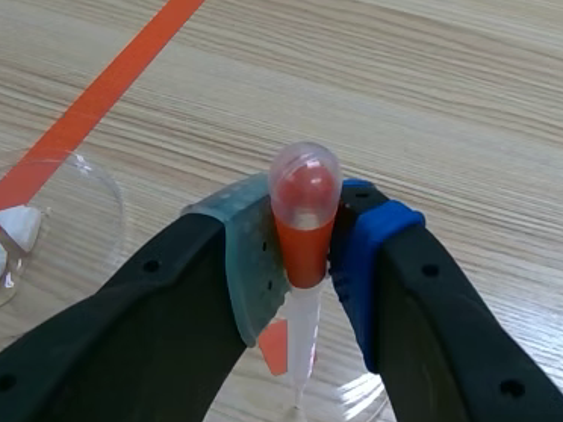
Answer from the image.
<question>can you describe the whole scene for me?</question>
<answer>a black two-fingered gripper, with a teal pad on one finger and a blue one on the other, is pinching a dropper above a light wood-grain surface. there are clear round containers at the left and near the bottom, and a strip of orange-red tape runs across the upper left.</answer>
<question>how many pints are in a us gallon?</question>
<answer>there are 8 pints in a us gallon.</answer>
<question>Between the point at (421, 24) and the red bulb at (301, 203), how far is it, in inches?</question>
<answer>about 10.9 inches</answer>
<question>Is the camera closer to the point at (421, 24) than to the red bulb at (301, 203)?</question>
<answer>no</answer>
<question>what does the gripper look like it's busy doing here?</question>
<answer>it seems to be holding a dropper with its tip pointed down near a clear round dish, maybe to move some liquid.</answer>
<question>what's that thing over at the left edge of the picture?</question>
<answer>it's a clear round dish or cup with some white pieces in it.</answer>
